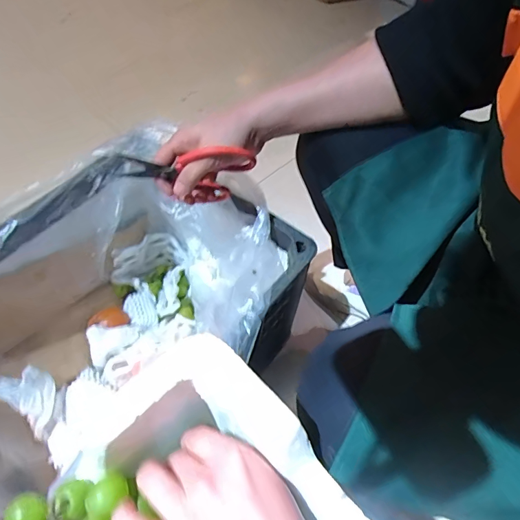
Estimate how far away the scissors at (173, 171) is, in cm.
44.8
